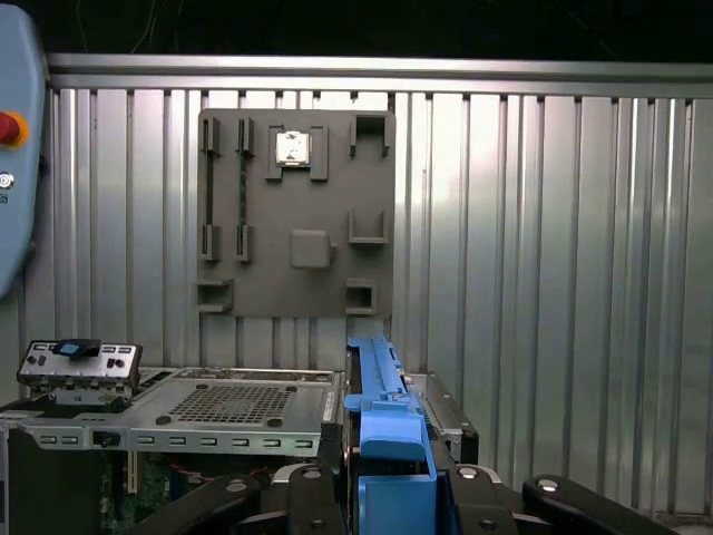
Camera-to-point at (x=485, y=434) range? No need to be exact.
The camera is separated from the point at (x=485, y=434) by 481 mm.

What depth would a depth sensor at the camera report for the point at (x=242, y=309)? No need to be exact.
The camera sees the point at (x=242, y=309) at a depth of 469 mm.

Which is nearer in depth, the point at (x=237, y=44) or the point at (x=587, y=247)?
The nearer to the camera, of the point at (x=237, y=44) and the point at (x=587, y=247), is the point at (x=587, y=247).

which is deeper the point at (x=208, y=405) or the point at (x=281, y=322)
In terms of distance to the camera, between the point at (x=208, y=405) and the point at (x=281, y=322) the larger belongs to the point at (x=281, y=322).

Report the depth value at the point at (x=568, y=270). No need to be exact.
The point at (x=568, y=270) appears at a camera distance of 476 mm.

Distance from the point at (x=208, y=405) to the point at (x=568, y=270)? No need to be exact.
A straight line from the point at (x=568, y=270) to the point at (x=208, y=405) would be 386 mm long.

